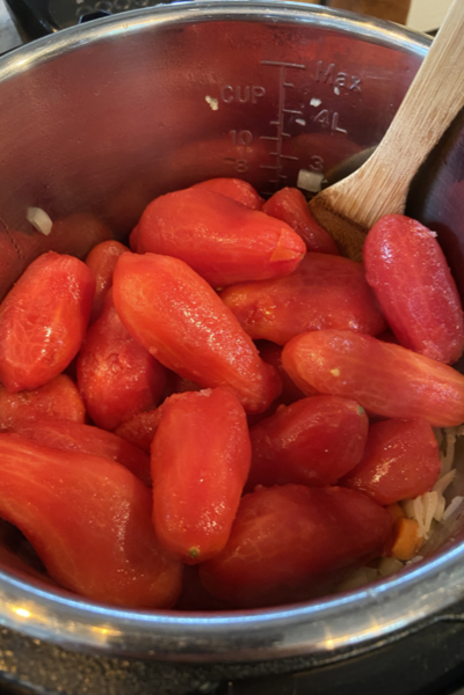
Seen from the camera, of the point at (27, 9) and the red tomato at (292, 543) the further one is the point at (27, 9).
The orange vegetable piece at (406, 539) is at a depth of 271 mm.
Seen from the camera, the point at (297, 38) lies at a depth of 322 mm.
For the point at (433, 573) versus the point at (335, 535), the deeper object is the point at (335, 535).
The real-world distance between the orange vegetable piece at (406, 539) and the red tomato at (292, 543) is approximately 52 mm.
The point at (335, 535) and the point at (297, 38) sit about 223 mm from each other.
